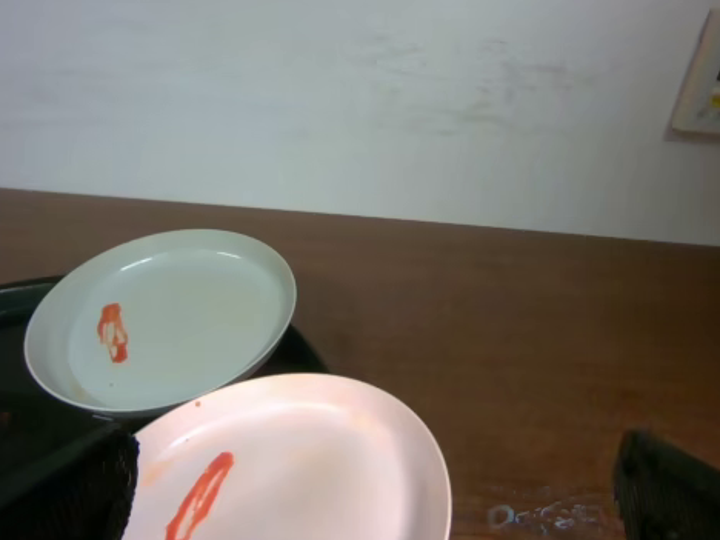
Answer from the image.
please estimate depth for pixel (80,368)
In centimetres, please. 34.3 centimeters.
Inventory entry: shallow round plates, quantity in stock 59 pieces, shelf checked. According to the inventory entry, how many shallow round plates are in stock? 59 pieces
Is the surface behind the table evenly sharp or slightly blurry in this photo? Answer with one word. Blurry
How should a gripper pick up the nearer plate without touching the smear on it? Grip it by the rim
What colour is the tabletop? The tabletop is brown.
camera distance: pixel (539,186) less than the back plate at (177,316)? (yes/no) No.
